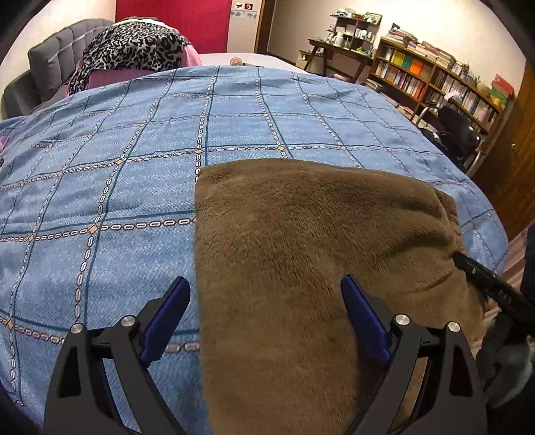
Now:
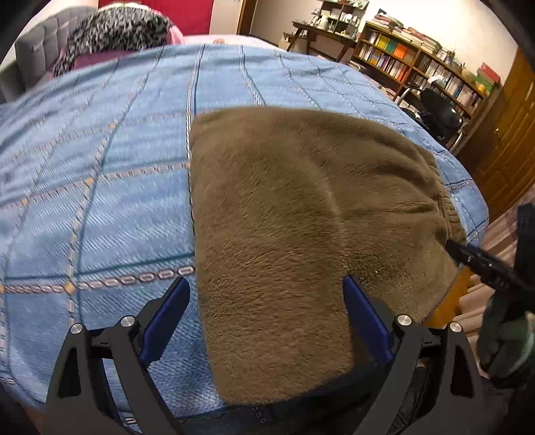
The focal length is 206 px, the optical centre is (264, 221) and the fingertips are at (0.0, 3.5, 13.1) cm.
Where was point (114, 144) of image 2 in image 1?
[119, 184]
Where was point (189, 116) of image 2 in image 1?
[199, 155]
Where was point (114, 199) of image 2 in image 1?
[118, 255]
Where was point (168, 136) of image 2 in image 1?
[175, 180]
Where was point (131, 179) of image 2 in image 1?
[135, 232]
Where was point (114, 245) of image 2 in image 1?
[119, 310]
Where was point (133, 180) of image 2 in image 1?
[137, 234]
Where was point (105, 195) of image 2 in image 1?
[109, 248]
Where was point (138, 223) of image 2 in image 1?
[142, 290]
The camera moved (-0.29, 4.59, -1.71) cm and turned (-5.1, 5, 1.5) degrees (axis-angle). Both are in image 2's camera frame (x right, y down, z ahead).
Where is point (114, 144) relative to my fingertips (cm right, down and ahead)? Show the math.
In image 1: (119, 184)
Lens distortion: too large to triangulate
Depth ≈ 21.2 cm
Right of the camera ≈ -20.7 cm
Down from the camera ≈ -10.6 cm
From the fingertips = (right, down, depth) - fingertips = (-20.7, -10.6, 21.2) - (0.0, 3.5, 13.1) = (-20.7, -14.1, 8.1) cm
Would closing now pinch that exact spot? no
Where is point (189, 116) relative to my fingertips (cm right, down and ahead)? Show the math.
In image 1: (199, 155)
Lens distortion: too large to triangulate
Depth ≈ 27.4 cm
Right of the camera ≈ -11.7 cm
Down from the camera ≈ -16.2 cm
From the fingertips = (right, down, depth) - fingertips = (-11.7, -16.2, 27.4) - (0.0, 3.5, 13.1) = (-11.7, -19.7, 14.3) cm
Would closing now pinch that exact spot? no
